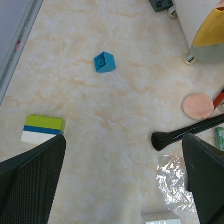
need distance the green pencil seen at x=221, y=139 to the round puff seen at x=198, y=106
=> 7.6 centimeters.
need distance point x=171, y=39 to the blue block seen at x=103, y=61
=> 16.9 centimeters.
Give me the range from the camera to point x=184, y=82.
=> 42.1 centimeters.
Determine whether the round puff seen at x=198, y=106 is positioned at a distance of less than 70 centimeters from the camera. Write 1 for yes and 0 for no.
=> 1
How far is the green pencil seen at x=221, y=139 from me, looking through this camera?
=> 37.2 centimeters.
